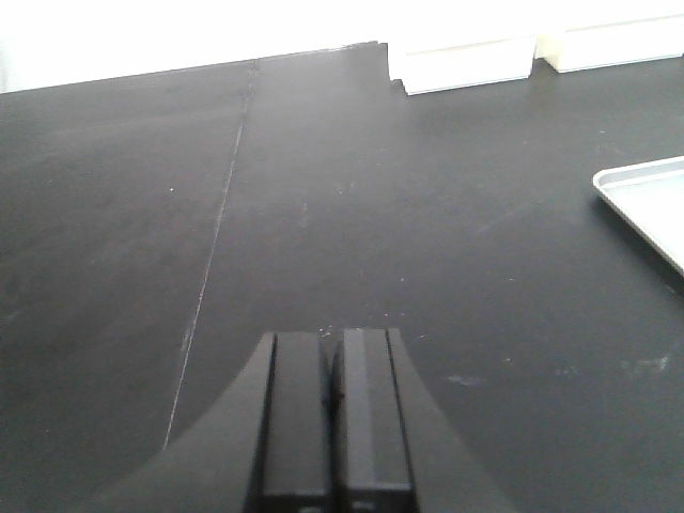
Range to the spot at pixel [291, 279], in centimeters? 35 centimeters
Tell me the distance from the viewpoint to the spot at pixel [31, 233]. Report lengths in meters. 0.45 meters
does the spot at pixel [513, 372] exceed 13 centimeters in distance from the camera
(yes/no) yes
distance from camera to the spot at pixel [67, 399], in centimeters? 29 centimeters
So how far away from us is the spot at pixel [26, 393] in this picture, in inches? 12 inches
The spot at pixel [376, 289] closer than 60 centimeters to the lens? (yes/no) yes
